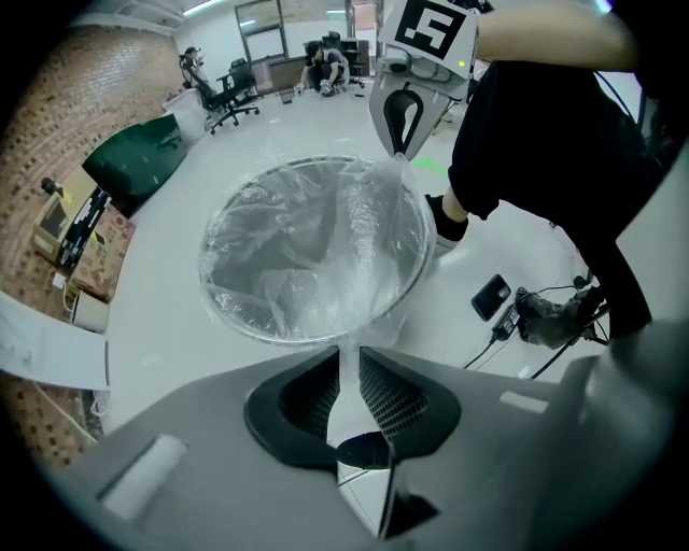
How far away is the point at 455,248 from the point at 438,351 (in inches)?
13.25

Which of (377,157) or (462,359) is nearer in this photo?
(462,359)

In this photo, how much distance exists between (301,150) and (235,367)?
106.0 cm

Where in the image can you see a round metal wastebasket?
(231, 313)

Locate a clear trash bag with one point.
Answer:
(313, 242)

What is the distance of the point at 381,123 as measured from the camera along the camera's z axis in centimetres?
16.7

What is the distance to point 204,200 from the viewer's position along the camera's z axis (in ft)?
2.184

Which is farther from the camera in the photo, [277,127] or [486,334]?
[277,127]

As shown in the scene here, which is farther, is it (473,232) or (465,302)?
(473,232)

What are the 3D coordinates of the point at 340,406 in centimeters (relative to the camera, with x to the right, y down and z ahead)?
(-1.5, 31.5, 31.5)

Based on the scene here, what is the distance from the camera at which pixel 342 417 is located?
304 mm

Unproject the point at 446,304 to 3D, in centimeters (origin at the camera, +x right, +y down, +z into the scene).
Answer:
(27.6, 9.2, 40.9)

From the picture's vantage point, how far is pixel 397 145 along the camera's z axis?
0.585 feet

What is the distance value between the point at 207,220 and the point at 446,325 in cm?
100.5

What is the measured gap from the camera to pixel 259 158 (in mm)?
795

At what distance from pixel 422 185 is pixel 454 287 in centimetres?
46.5

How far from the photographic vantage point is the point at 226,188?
68.5cm

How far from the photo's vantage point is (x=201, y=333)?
38.5 cm

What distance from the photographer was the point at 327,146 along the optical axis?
0.797m
